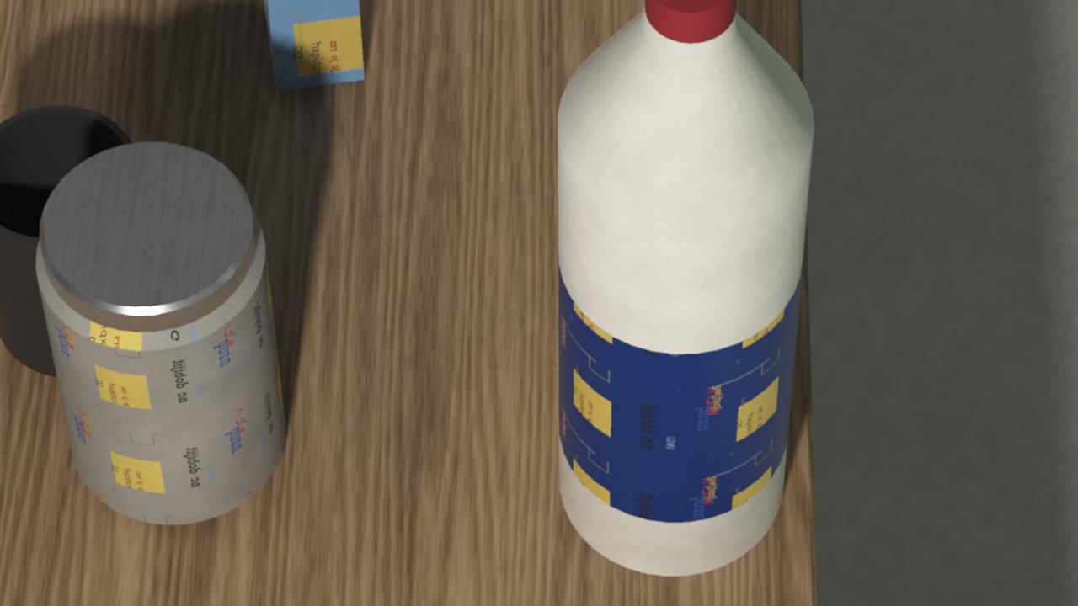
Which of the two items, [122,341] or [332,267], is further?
[332,267]

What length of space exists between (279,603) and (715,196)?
29.1cm

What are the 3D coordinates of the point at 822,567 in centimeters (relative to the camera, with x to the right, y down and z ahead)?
(17.4, 16.2, 239.2)

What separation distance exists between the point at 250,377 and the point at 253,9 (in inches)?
10.07

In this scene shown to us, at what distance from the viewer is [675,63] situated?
1.287 m

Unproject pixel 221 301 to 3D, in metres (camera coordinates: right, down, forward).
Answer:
(-0.115, 0.000, 1.414)

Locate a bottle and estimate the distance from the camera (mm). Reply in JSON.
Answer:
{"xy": [679, 286], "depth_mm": 1344}

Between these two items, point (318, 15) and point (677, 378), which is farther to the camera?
point (318, 15)

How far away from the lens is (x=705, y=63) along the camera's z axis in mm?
1287

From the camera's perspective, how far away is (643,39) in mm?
1293

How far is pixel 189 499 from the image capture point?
59.04 inches

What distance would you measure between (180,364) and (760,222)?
0.233 meters

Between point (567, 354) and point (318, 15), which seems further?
point (318, 15)

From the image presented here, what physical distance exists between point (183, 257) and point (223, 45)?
0.260 meters

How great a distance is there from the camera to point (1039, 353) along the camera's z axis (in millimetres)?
2480

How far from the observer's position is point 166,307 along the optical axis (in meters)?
1.400

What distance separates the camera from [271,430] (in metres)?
1.506

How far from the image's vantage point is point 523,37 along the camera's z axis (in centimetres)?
165.6
